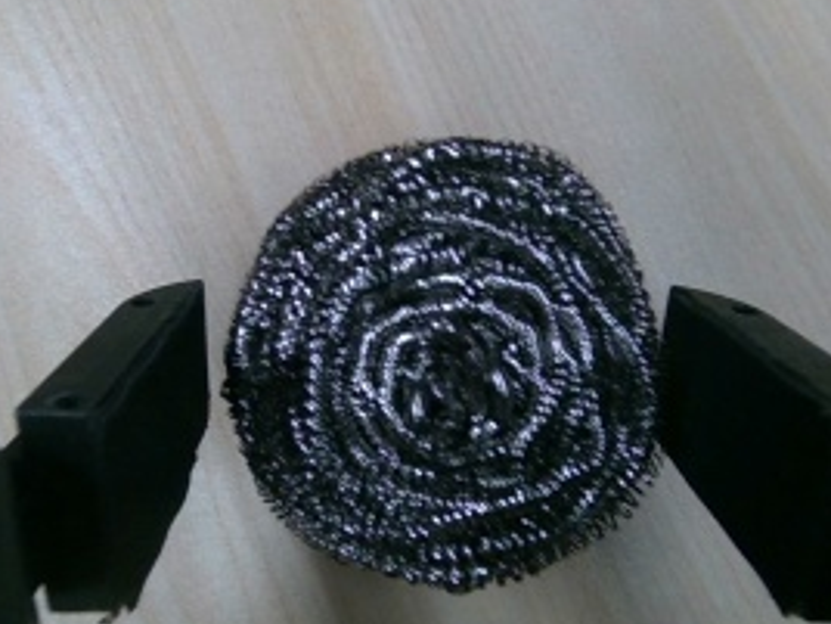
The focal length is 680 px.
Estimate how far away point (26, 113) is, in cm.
12.4
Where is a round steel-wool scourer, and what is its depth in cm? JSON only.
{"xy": [441, 392], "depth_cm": 9.2}
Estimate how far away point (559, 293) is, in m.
0.092
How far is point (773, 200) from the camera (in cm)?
12.1
